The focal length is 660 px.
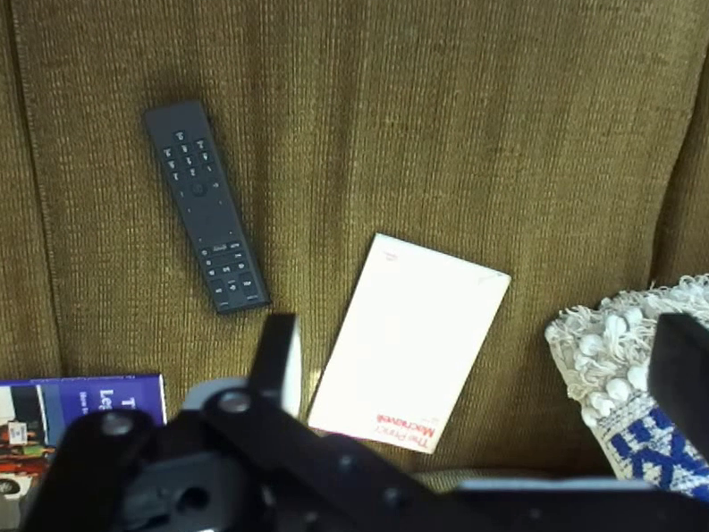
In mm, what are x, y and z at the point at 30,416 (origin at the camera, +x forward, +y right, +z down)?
(571, -283, 132)

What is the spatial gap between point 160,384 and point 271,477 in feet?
1.68

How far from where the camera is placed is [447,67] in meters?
0.50

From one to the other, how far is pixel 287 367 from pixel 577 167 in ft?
1.54

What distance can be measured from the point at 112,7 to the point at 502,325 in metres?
0.41

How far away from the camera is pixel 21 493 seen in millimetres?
597

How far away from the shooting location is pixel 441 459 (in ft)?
2.07

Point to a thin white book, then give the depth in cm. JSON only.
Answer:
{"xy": [409, 342], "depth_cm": 58.1}

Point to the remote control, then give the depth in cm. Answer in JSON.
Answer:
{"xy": [206, 207], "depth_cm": 51.2}

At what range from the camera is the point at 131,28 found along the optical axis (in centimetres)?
47.5

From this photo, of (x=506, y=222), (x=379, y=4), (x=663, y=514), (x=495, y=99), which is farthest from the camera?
(x=506, y=222)

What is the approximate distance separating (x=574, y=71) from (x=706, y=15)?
116 mm

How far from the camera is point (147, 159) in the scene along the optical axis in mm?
511

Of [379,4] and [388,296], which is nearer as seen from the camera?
[379,4]

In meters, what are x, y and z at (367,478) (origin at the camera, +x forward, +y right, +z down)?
(0.088, 0.002, 0.029)

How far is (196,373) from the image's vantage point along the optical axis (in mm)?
575

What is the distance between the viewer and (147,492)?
0.355ft

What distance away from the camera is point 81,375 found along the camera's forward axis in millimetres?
573

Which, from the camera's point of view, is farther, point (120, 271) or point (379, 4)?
point (120, 271)
